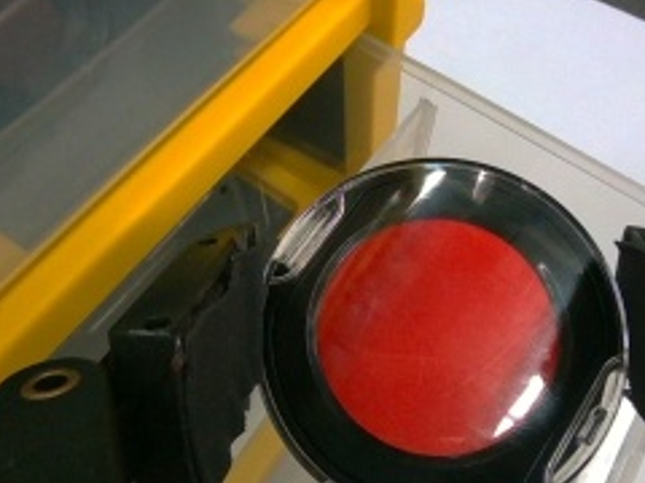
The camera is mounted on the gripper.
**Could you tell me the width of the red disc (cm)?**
3.4 cm

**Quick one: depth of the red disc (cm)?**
8.6 cm

